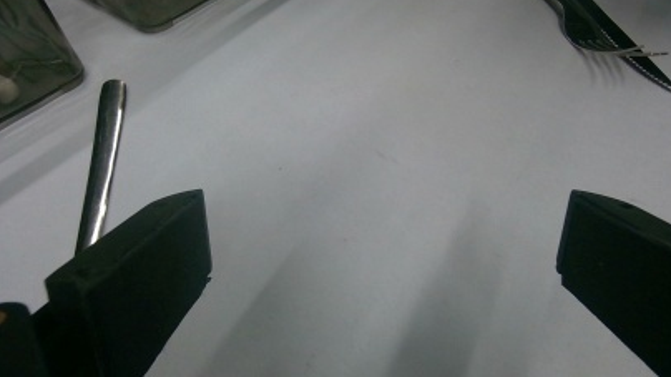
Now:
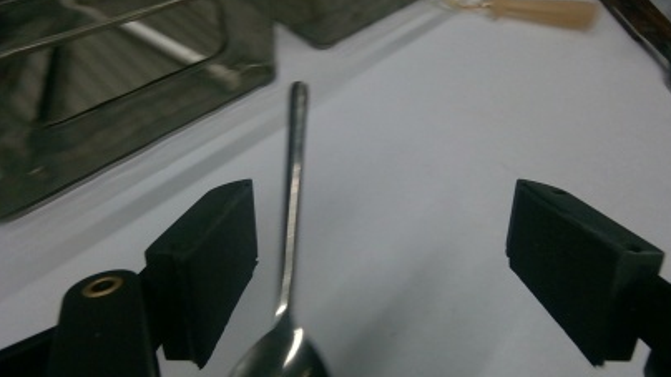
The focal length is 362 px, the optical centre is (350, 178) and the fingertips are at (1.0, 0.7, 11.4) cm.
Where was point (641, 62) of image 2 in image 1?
[536, 8]
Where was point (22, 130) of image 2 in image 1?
out of view
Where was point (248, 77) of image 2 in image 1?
[25, 83]
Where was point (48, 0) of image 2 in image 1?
out of view
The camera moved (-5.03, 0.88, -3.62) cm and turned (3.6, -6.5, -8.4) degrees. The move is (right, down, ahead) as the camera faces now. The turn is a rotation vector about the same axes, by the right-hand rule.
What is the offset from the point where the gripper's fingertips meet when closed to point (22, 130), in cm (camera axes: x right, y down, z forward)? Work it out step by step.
In image 1: out of view, so can't triangulate
Depth: about 12.9 cm
Right of the camera = (x - centre x) * depth / focal length = (22 - 350) * 12.9 / 362 = -11.7 cm
Down from the camera = (y - centre y) * depth / focal length = (130 - 178) * 12.9 / 362 = -1.7 cm
From the fingertips = (right, down, depth) - fingertips = (-11.7, -1.7, 12.9) - (1.0, 0.7, 11.4) = (-12.7, -2.4, 1.5) cm
Would the fingertips close on that exact spot? no
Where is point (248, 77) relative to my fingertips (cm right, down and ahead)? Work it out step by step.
In image 1: (25, 83)
Lens distortion: small
With the camera's turn undone = (25, 83) rotated by (-3.6, 6.5, 8.4) degrees = (111, 75)
Parallax in x = 111 - 248 = -137 px
Pixels from centre = 111 - 350 = -239 px
Depth = (focal length * move right - pixels from centre * move ahead) / parallax = (362 * (-5.03) - (-239) * (-3.62)) / (-137) = (-1820.86 - 865.18) / (-137) = -2686.04 / (-137) = 19.6 cm
Right of the camera = (x - centre x) * depth / focal length = (248 - 350) * 19.6 / 362 = -5.5 cm
Down from the camera = (y - centre y) * depth / focal length = (77 - 178) * 19.6 / 362 = -5.5 cm
From the fingertips = (right, down, depth) - fingertips = (-5.5, -5.5, 19.6) - (1.0, 0.7, 11.4) = (-6.5, -6.2, 8.2) cm
Would the fingertips close on that exact spot? no
